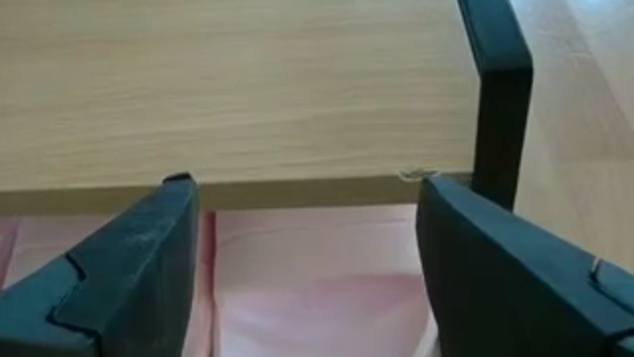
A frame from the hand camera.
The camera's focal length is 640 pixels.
The TCP must translate sideways to align with the pink slide at (x=323, y=318), by 18 millimeters right.
In the gripper's forward direction, the gap from the tips to the pink slide at (x=323, y=318) measures 123 millimeters.
In the tool frame, the up-or-down offset from the tool line to the pink slide at (x=323, y=318) is 120 millimeters down.
